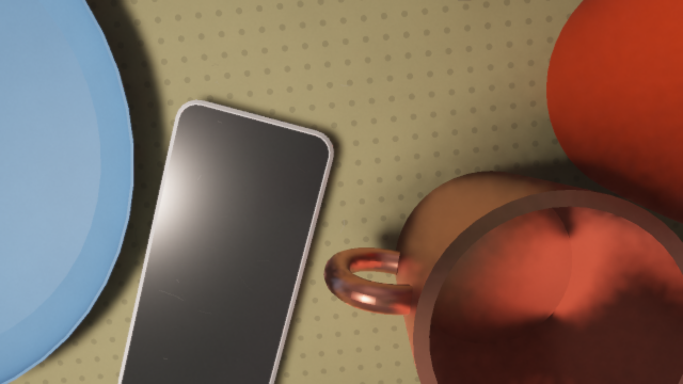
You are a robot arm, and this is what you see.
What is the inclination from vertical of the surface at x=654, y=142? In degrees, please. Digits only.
1
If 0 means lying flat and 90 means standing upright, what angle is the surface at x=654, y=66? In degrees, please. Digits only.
89
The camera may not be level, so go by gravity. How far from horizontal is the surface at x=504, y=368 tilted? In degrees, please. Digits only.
88
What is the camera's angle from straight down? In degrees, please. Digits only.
8
